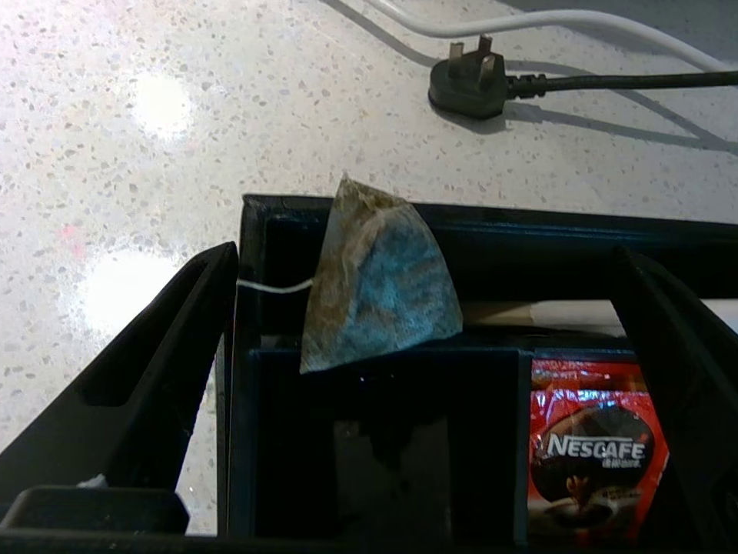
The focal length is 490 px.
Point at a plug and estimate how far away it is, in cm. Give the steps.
Pixel: (467, 91)
Endpoints: (430, 76), (506, 76)
Apparent size = 506 - 430 = 76 px
Physical size ≈ 3.9 cm
Depth = focal length × physical size / apparent size = 490 × 3.9 / 76 = 25.1 cm
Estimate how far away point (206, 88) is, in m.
0.25
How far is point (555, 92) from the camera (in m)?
0.28
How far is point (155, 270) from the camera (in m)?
0.22
